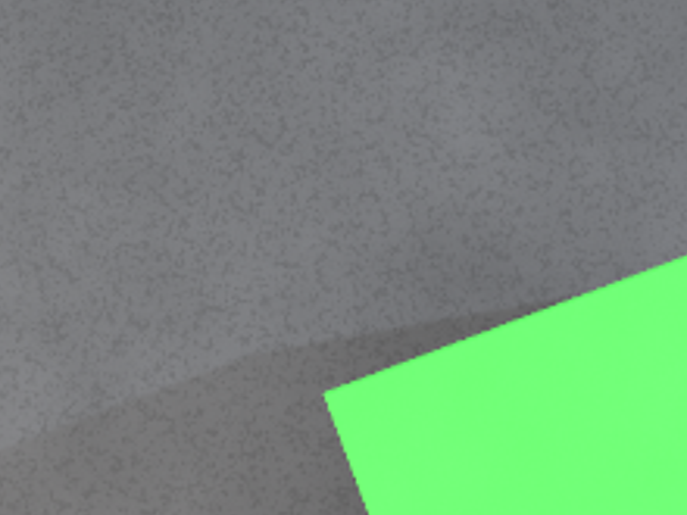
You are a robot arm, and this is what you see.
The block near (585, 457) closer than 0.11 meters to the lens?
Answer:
Nope
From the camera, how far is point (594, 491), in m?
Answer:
0.204 meters
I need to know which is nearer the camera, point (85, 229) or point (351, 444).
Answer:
Point (351, 444)
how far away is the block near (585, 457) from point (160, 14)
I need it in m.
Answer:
0.163 meters
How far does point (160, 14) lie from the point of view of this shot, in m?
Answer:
0.294 meters
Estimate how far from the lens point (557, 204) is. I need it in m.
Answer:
0.286 meters
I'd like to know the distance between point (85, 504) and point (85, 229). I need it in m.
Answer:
0.070 meters
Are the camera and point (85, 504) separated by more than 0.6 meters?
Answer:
Nope
